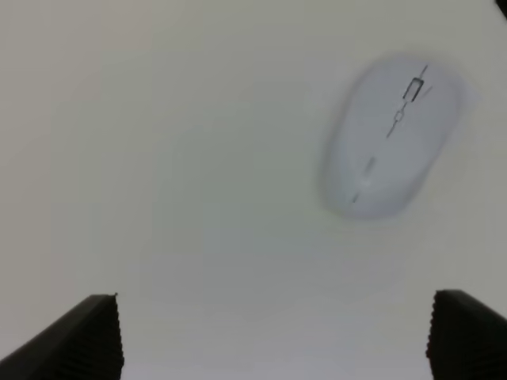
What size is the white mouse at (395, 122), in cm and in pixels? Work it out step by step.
Actual size: about 11.1 cm
Opposite edges: (343, 213), (431, 61)
Size in the image = sqrt((431 - 343)^2 + (213 - 61)^2) = 176 px
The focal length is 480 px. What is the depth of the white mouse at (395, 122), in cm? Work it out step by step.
Depth = focal length * actual size / size in the image = 480 * 11.1 / 176 = 30.3 cm
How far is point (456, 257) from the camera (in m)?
0.295
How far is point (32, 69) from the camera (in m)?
0.374
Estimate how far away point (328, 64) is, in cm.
32.4
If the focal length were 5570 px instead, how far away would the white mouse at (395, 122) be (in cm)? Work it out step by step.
Depth = focal length * actual size / size in the image = 5570 * 11.1 / 176 = 351.3 cm
